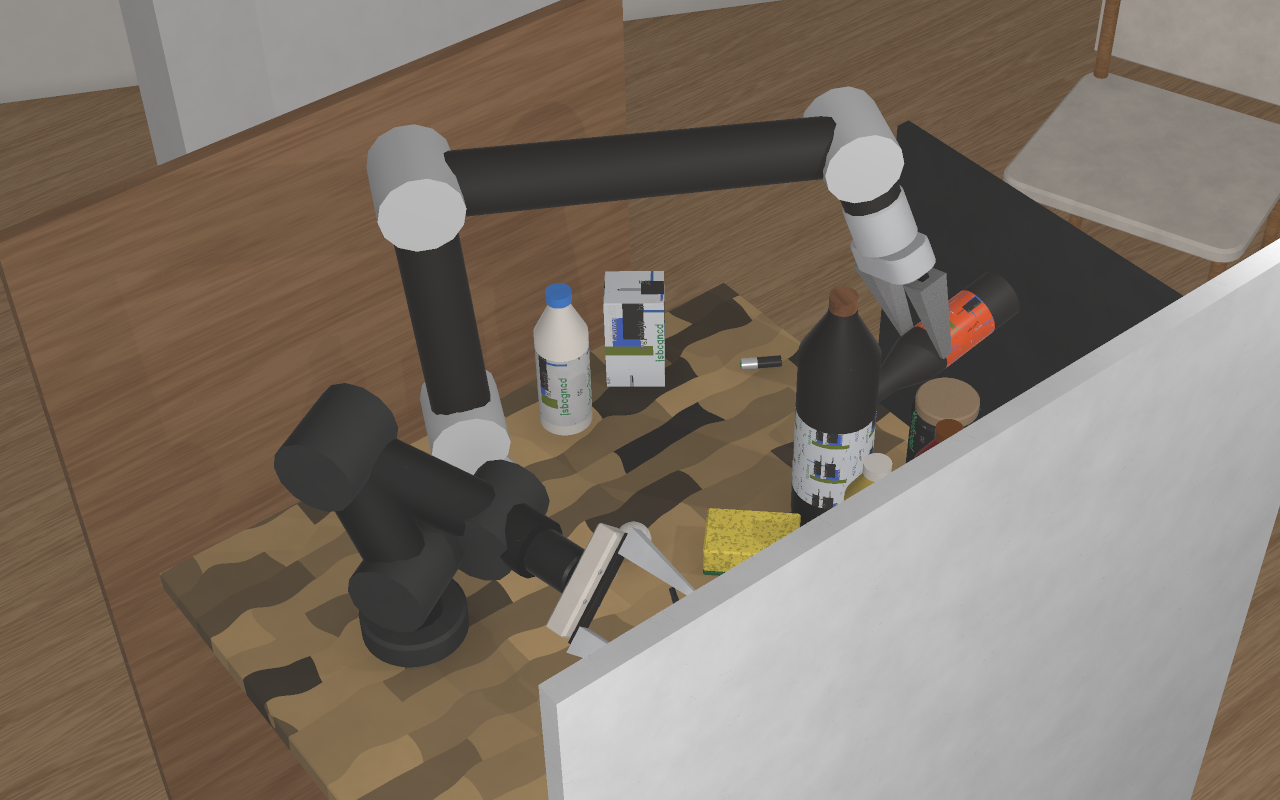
Which is more close to camera, point (946, 27) or the bottle seen at (965, 331)?
=> The bottle seen at (965, 331)
Is point (953, 561) nearer the camera than the sponge seen at (741, 536) is?
=> Yes
Which sits in front relative to the camera, point (739, 642) or point (579, 413)?
=> Point (739, 642)
Find the distance between the box seen at (634, 328) and the camera.
=> 224 centimeters
